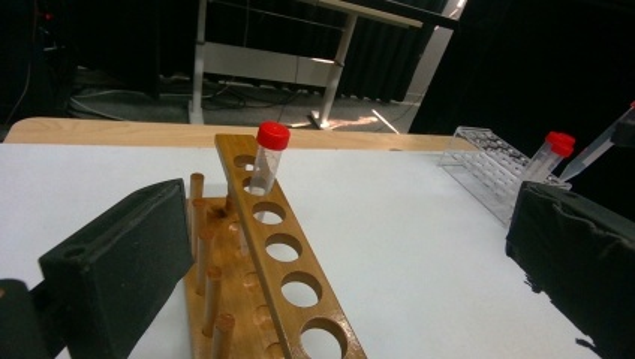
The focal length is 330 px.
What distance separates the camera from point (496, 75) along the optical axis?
139.1cm

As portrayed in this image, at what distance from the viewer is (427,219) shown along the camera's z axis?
0.412 m

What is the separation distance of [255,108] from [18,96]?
110.7cm

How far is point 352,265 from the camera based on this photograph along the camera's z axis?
0.315 metres

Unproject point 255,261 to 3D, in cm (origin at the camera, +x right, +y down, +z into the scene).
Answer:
(-3.6, 4.6, 18.7)

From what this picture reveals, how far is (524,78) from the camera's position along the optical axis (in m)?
1.258

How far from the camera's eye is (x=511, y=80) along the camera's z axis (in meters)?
1.316

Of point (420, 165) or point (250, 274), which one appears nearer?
point (250, 274)

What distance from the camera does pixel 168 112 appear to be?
5.574 feet

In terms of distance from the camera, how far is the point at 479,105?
1.476m

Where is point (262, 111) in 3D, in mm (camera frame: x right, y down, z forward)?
(-334, -421, 1989)

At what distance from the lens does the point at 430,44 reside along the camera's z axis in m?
2.614

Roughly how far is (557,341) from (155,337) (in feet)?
1.149

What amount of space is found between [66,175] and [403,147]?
516 millimetres

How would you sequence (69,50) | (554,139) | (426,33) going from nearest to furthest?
(554,139) < (69,50) < (426,33)

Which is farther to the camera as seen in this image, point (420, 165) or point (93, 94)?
point (93, 94)

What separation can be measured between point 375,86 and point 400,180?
7.421 feet

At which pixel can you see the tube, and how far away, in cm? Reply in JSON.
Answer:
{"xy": [267, 160], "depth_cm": 21.7}

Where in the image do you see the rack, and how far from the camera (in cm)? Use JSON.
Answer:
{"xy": [292, 262], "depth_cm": 18.7}
